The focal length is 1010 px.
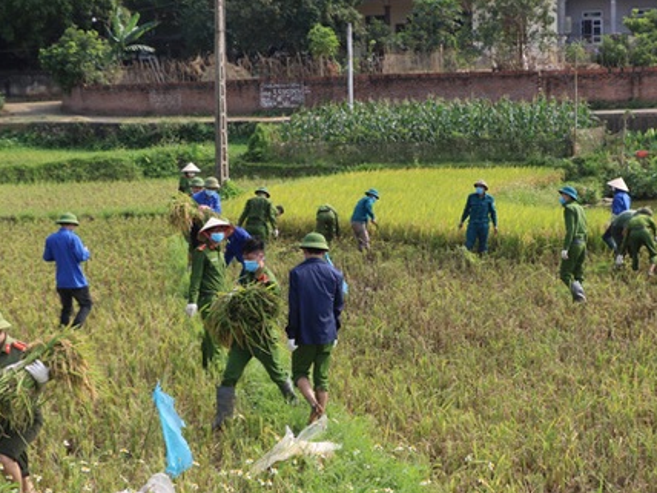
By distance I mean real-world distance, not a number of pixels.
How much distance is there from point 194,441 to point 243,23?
29.9 m

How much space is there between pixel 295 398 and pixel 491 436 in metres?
1.62

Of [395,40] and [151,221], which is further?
[395,40]

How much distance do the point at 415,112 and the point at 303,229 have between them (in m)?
11.7

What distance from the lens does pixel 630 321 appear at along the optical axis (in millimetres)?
9649

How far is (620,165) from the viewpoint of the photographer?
21476 mm

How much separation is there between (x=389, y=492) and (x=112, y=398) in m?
2.90

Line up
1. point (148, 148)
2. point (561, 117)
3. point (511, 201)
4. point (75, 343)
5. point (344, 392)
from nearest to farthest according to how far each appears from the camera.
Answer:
point (75, 343) < point (344, 392) < point (511, 201) < point (561, 117) < point (148, 148)

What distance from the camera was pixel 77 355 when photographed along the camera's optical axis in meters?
6.13

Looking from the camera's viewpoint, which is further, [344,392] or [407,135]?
[407,135]

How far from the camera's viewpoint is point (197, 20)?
38.2 m

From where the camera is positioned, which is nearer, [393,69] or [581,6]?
[393,69]

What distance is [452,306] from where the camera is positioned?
414 inches

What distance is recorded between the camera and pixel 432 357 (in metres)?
8.72

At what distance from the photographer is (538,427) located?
679cm

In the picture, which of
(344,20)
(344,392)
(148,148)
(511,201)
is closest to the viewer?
(344,392)

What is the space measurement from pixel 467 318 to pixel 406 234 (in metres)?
4.56

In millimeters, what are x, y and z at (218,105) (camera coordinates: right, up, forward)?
(-2081, 2683, 19202)

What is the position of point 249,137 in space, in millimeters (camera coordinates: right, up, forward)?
(-2341, 3236, 29982)

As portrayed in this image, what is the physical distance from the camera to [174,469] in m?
6.04

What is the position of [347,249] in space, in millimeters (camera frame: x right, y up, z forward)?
(273, -43, 14283)

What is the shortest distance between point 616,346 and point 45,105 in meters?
31.7

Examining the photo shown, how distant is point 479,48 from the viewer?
33.6m
